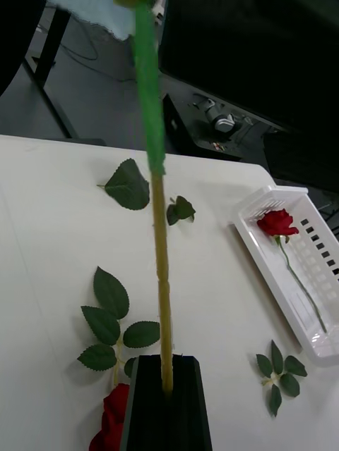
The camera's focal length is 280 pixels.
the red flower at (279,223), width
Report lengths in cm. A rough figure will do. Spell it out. Eight centimetres.
